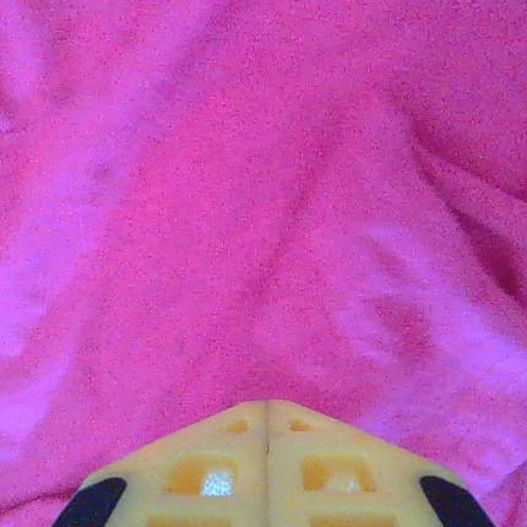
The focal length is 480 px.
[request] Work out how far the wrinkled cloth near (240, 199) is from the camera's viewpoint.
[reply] 16.0 cm
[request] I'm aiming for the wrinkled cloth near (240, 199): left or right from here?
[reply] Left
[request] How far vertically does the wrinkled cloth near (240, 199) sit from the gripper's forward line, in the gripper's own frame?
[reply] 1.6 cm up
